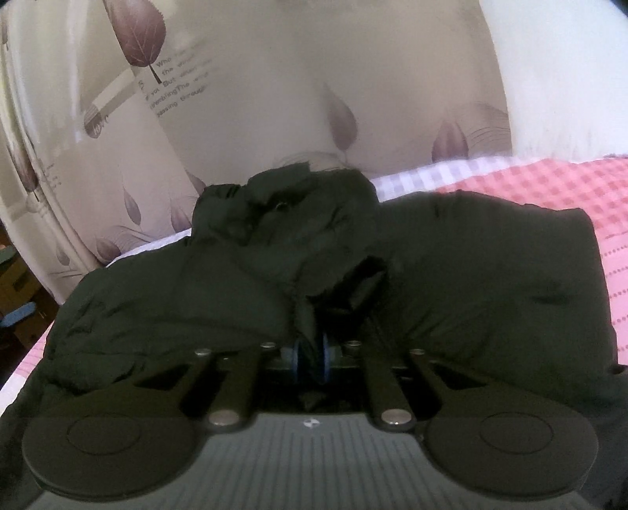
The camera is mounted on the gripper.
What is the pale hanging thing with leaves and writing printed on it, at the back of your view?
A curtain

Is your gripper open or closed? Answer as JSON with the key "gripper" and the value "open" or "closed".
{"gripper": "closed"}

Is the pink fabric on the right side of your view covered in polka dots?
No, it has a checkered pattern.

Please tell me the depth of the leaf-printed curtain at <255, 98> as seen from the camera. Report lengths in mm. Number only.
309

Compare the depth of the point at <137, 421> and the point at <203, 53>; which is closer to the camera?
point at <137, 421>

How far away does the point at <136, 100> sit from the point where this was shot? Report lengths in mm. Number only.
318

